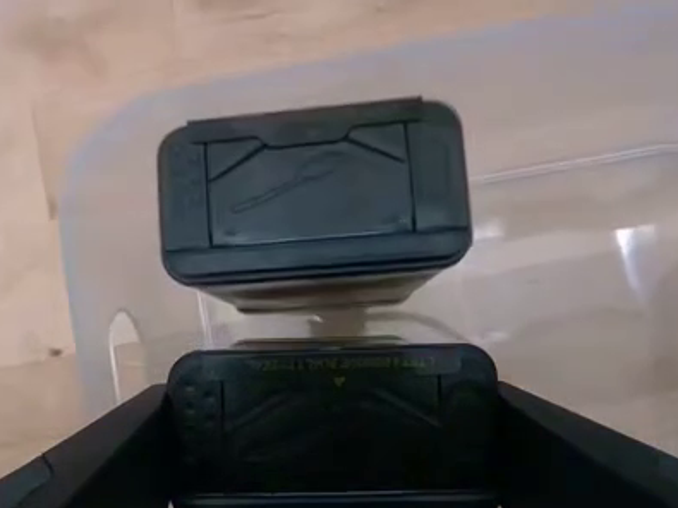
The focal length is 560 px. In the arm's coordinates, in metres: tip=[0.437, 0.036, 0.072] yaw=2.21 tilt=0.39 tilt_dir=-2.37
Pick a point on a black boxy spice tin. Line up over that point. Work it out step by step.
Black boxy spice tin: at (333, 431)
Going straight down, the gripper lands at: (320, 411)
Offset right in the image ≈ 0.002 m
Offset up in the image ≈ -0.001 m
Image right, in the arm's axes = (cos(yaw), sin(yaw)) = (cos(2.21), sin(2.21)) = (-0.597, 0.803)
Image up, in the arm's axes = (-sin(yaw), cos(yaw)) = (-0.803, -0.597)
Move = offset right × image right + offset up × image up = 0.002 × (-0.597, 0.803) + (-0.001) × (-0.803, -0.597) = (0.000, 0.002) m
Goal = tip + move = (0.437, 0.036) + (0.000, 0.002) = (0.437, 0.038) m
Length of the move = √(0.000² + 0.002²) = 0.002 m
Lined up already (within 0.02 m)? 0.002 < 0.02, so yes
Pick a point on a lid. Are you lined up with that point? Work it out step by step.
Lid: at (199, 431)
Going straight down, the gripper lands at: (320, 411)
Offset right in the image ≈ -0.021 m
Offset up in the image ≈ -0.002 m
Image right, in the arm's axes = (cos(yaw), sin(yaw)) = (cos(2.21), sin(2.21)) = (-0.597, 0.803)
Image up, in the arm's axes = (-sin(yaw), cos(yaw)) = (-0.803, -0.597)
Move = offset right × image right + offset up × image up = -0.021 × (-0.597, 0.803) + (-0.002) × (-0.803, -0.597) = (0.014, -0.016) m
Goal = tip + move = (0.437, 0.036) + (0.014, -0.016) = (0.451, 0.020) m
Length of the move = √(0.014² + (-0.016)²) = 0.021 m
Lined up (within 0.02 m)? 0.021 ≥ 0.02, so no
